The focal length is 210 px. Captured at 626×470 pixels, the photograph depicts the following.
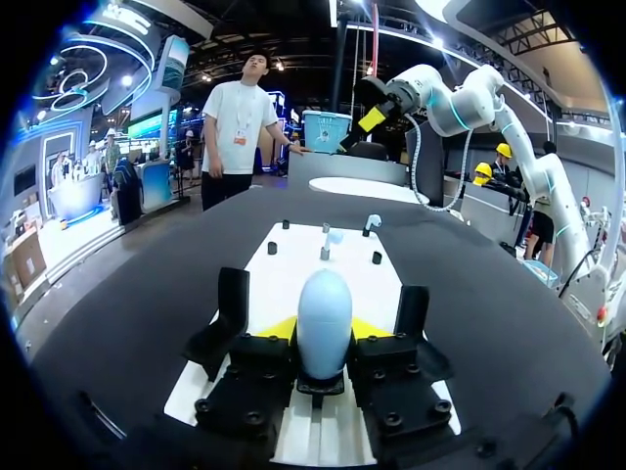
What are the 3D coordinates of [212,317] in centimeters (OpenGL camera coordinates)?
(-8.2, -5.9, -13.1)

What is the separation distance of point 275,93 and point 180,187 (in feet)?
11.36

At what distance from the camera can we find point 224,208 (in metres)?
0.41

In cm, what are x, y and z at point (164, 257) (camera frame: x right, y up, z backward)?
(-19.4, -2.1, -19.9)

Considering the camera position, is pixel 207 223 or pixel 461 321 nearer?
pixel 461 321

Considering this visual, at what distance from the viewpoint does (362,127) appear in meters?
0.28

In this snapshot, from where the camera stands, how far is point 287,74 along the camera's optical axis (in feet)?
14.28

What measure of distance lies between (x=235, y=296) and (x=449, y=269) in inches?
9.90

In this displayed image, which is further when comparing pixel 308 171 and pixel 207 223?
pixel 308 171

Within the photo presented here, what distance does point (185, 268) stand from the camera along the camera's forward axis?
185 millimetres

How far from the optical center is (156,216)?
2.20 metres

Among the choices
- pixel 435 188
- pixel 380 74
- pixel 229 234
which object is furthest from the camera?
pixel 380 74

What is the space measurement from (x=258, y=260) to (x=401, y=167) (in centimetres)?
136.3

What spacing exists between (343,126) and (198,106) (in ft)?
18.47

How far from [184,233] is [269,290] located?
21.0 cm

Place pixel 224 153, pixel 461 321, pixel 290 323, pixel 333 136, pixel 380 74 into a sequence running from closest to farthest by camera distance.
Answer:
pixel 290 323, pixel 461 321, pixel 224 153, pixel 333 136, pixel 380 74

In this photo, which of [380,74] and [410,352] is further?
[380,74]

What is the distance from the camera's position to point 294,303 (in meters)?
0.15

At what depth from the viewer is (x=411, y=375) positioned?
6.0 centimetres

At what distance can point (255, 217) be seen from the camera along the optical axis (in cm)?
36.4

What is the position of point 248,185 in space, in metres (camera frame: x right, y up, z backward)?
(-0.474, 0.349, -1.240)

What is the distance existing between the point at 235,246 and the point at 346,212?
262 mm

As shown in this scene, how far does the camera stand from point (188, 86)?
12.525ft
